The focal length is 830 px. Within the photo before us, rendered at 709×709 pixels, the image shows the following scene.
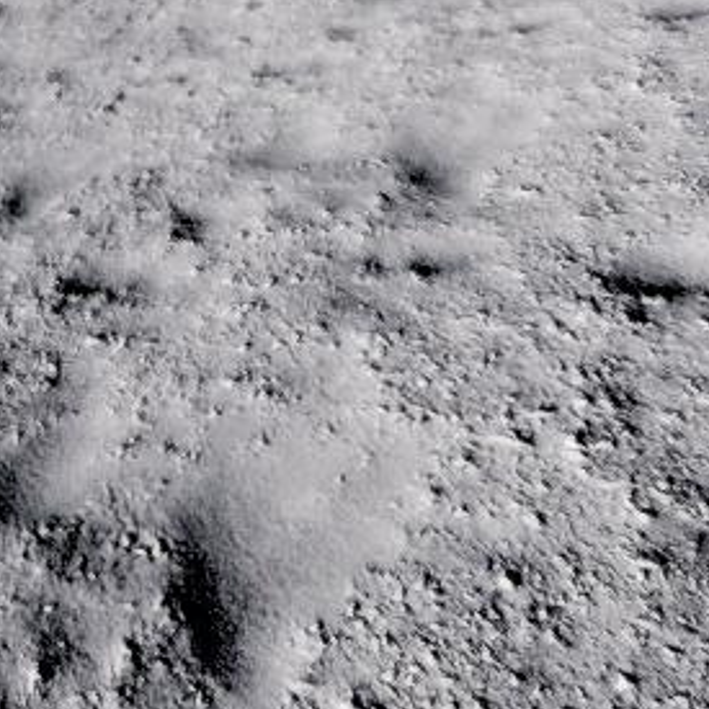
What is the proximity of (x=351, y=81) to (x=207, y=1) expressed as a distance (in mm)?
5022

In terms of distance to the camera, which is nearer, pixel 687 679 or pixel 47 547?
pixel 687 679

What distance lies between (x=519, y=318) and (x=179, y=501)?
7.39 ft

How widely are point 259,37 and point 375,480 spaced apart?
8030mm

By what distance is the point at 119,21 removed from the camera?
508 inches

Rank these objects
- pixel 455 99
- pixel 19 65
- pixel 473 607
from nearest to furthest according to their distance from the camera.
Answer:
pixel 473 607 → pixel 455 99 → pixel 19 65

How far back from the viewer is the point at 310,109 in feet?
27.5

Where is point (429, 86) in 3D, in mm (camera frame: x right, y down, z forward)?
(677, -2470, 8120)

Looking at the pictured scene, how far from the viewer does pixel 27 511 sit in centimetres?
445

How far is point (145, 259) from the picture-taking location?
6608 millimetres

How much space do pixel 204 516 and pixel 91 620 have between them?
75cm

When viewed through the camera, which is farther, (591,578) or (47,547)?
(47,547)

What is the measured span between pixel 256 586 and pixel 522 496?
4.30 feet

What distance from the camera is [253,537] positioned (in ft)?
13.0

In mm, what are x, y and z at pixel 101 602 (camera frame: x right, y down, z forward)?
(-1224, 1204, 3817)

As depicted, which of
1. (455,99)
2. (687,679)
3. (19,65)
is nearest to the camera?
(687,679)

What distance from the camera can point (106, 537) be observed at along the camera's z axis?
416 cm

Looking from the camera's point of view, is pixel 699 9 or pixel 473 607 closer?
pixel 473 607

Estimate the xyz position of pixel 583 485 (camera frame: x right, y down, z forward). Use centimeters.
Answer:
(106, 63, 384)

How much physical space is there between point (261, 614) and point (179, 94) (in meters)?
7.56

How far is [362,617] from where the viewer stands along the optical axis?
347 centimetres

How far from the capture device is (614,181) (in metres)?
5.99

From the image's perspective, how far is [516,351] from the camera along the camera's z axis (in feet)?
15.5
